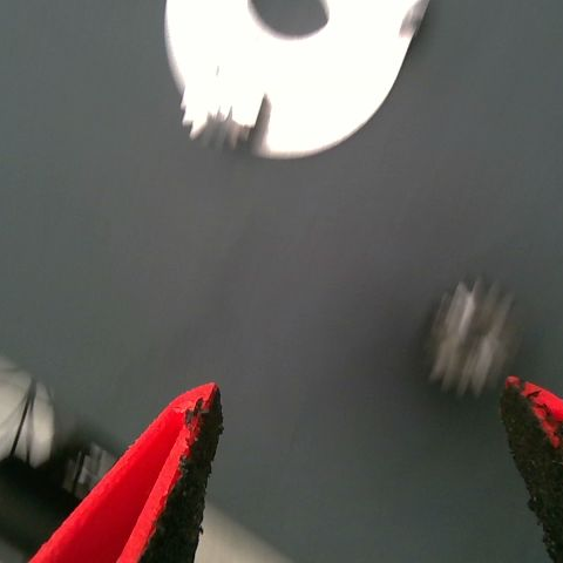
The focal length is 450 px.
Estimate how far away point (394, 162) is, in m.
0.249
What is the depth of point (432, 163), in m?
0.249
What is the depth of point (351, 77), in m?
0.240
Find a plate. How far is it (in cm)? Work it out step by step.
Location: (329, 82)
Opposite edges: (174, 79), (395, 79)
Apparent span = 395 - 174 = 221 px
True span ~ 11.9 cm
Distance = focal length * true span / apparent span = 450 * 11.9 / 221 = 24.2 cm
